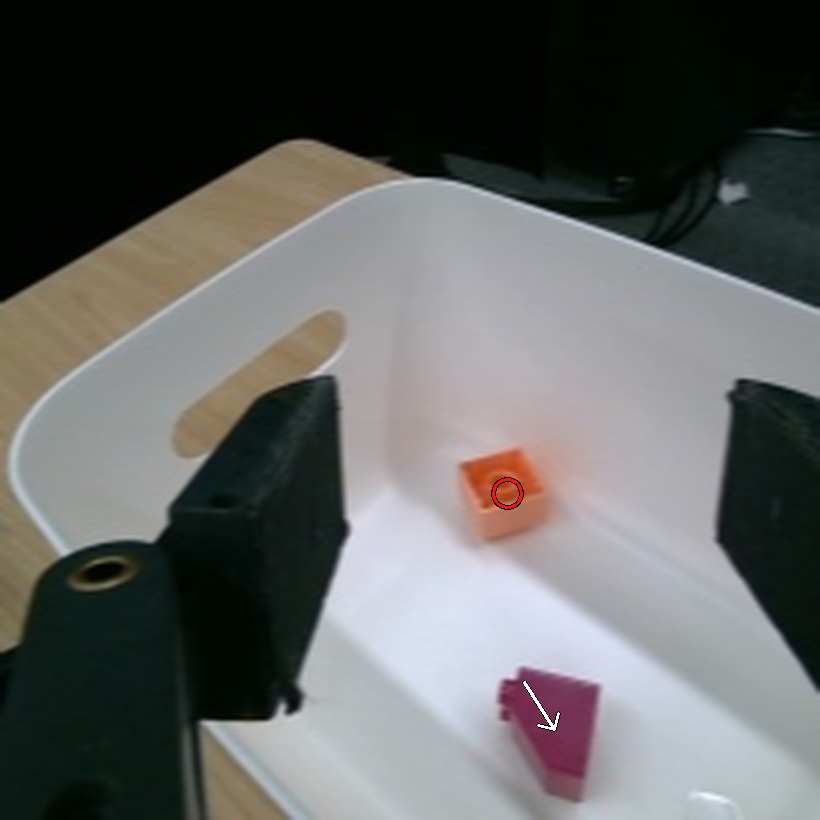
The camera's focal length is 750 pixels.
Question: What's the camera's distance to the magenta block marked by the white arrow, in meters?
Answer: 0.251 m

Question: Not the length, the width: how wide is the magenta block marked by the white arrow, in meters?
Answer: 0.028 m

